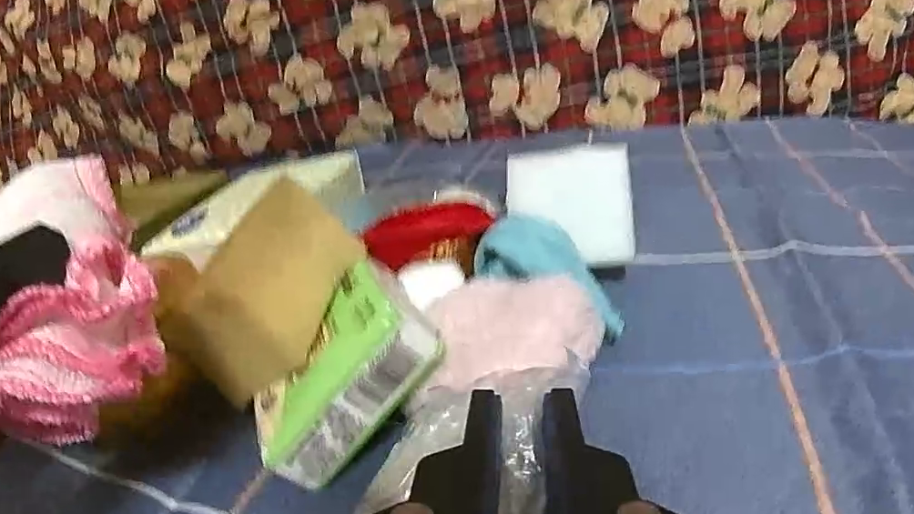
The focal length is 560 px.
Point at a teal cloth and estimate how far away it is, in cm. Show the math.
Position in the image: (521, 248)
Edge pixels: (486, 233), (605, 293)
Size in pixels = √((605 − 486)² + (293 − 233)²) = 133 px
Physical size ≈ 5.6 cm
Depth = focal length × physical size / size in pixels = 560 × 5.6 / 133 = 23.6 cm
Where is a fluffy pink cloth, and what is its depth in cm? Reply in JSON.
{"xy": [542, 323], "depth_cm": 18.1}
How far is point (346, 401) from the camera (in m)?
0.158
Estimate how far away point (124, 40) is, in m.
0.542
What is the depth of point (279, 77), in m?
0.556
